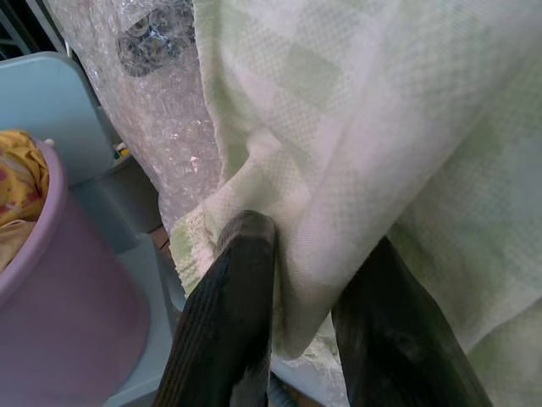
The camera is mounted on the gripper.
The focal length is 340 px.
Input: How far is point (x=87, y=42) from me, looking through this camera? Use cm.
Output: around 17.5 centimetres
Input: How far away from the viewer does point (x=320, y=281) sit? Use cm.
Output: around 6.8 centimetres
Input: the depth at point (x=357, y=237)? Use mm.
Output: around 61 millimetres
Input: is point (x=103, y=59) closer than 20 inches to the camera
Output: yes
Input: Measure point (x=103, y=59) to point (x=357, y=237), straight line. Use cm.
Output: around 16.9 centimetres
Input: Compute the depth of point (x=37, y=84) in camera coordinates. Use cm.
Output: around 46.7 centimetres
